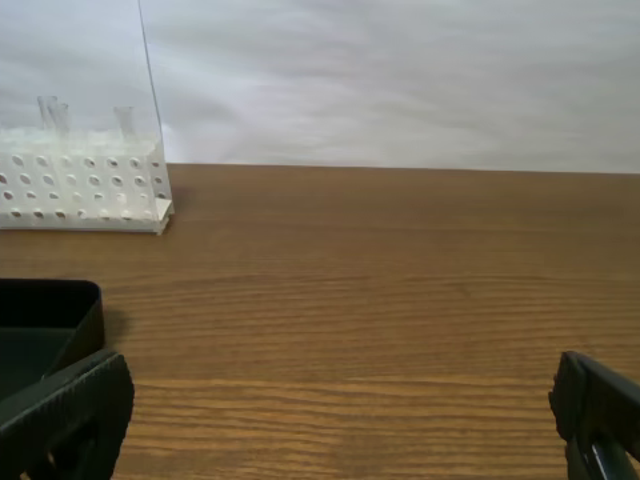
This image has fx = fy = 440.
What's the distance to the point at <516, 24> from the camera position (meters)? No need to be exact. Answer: 0.54 meters
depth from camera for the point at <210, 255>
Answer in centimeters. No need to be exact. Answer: 44 centimeters
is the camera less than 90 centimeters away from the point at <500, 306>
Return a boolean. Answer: true
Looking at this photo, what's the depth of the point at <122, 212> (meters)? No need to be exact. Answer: 0.46 meters
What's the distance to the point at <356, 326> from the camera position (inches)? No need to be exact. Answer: 14 inches
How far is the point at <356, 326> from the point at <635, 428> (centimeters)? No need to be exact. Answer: 30 centimeters
